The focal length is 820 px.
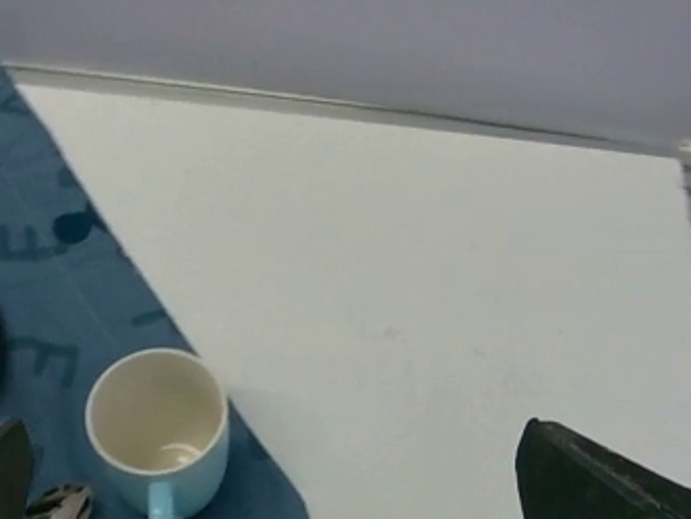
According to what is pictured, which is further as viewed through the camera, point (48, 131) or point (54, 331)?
point (48, 131)

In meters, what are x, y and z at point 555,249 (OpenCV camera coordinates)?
(0.172, -0.007, 0.694)

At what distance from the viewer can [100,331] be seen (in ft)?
1.978

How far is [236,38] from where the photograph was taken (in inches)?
30.14

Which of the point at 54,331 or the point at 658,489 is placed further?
the point at 54,331

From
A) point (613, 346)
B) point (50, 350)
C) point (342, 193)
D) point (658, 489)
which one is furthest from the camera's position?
point (342, 193)

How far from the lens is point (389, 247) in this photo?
68.1 centimetres

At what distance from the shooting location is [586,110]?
0.789 metres

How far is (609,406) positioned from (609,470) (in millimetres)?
517

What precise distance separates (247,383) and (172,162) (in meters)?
0.240

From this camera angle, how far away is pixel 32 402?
56.0 cm

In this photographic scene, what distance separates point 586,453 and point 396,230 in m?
0.575

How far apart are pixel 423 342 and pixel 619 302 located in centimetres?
16.4

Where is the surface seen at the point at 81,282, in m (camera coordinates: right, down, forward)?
(-0.210, 0.018, 0.632)

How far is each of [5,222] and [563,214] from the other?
1.555 ft

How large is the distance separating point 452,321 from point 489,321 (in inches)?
1.14

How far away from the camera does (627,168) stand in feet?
2.497

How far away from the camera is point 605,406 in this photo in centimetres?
60.0

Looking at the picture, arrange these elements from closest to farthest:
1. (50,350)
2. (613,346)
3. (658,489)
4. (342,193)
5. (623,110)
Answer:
1. (658,489)
2. (50,350)
3. (613,346)
4. (342,193)
5. (623,110)

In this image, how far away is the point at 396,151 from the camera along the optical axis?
75.6cm

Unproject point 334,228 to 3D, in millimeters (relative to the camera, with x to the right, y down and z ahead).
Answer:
(-11, -25, 690)

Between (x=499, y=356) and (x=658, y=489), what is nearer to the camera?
(x=658, y=489)

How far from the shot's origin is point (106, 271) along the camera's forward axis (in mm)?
640
